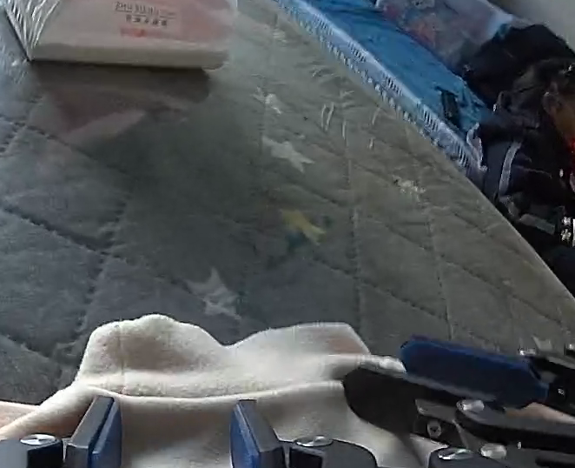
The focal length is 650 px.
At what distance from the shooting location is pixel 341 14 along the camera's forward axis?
5.729 ft

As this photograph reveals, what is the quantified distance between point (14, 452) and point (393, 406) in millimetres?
130

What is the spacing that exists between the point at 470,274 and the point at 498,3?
1.915m

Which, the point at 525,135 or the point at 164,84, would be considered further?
the point at 525,135

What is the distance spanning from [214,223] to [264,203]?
0.036 meters

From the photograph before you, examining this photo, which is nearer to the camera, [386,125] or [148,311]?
[148,311]

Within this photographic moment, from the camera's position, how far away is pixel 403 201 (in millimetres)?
377

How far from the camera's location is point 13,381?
0.565ft

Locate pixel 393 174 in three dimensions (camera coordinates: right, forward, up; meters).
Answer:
(0.066, 0.397, 0.037)

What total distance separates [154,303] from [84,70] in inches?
6.01

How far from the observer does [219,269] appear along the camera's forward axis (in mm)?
253

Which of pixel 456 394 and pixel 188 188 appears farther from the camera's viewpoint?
pixel 188 188

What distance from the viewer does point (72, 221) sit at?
23.2cm

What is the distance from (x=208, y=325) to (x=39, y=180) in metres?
0.088

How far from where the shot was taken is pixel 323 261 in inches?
11.50

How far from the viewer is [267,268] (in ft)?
0.883

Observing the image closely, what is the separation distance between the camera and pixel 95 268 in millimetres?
221

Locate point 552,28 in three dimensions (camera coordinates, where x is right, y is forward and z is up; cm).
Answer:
(87.7, 190.1, 65.6)

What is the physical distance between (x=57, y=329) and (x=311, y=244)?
135 millimetres

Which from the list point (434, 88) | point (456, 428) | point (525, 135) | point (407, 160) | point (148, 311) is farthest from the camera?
point (434, 88)

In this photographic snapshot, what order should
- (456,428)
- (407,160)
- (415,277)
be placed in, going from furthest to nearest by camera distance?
(407,160)
(415,277)
(456,428)

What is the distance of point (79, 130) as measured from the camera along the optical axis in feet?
0.904

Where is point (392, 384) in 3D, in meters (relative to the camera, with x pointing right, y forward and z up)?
(0.033, 0.197, -0.046)
